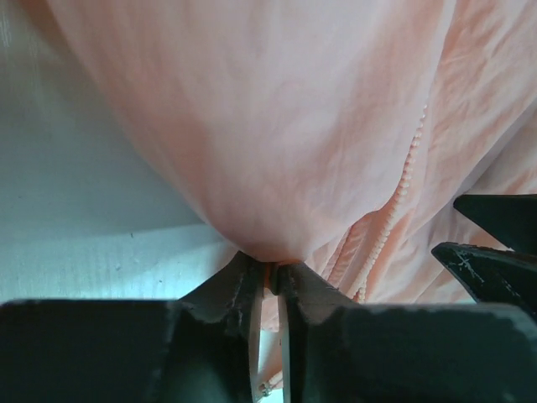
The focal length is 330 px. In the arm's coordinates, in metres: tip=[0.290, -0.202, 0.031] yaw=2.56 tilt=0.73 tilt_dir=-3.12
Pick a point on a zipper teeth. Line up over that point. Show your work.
Zipper teeth: pixel (407, 177)
Spot straight below the gripper: (253, 232)
Offset right in the image ≈ 0.090 m
Offset up in the image ≈ 0.012 m
Image right, in the arm's axes = (cos(yaw), sin(yaw)) = (cos(2.56), sin(2.56)) = (-0.836, 0.549)
Image up, in the arm's axes = (-sin(yaw), cos(yaw)) = (-0.549, -0.836)
Move = offset right · image right + offset up · image up = 0.090 · (-0.836, 0.549) + 0.012 · (-0.549, -0.836) = (-0.082, 0.039) m
Target = tip + move = (0.290, -0.202) + (-0.082, 0.039) = (0.208, -0.163) m
Length of the move = √((-0.082)² + 0.039²) = 0.091 m
Lined up before moving (within 0.02 m)? 0.091 ≥ 0.02, so no
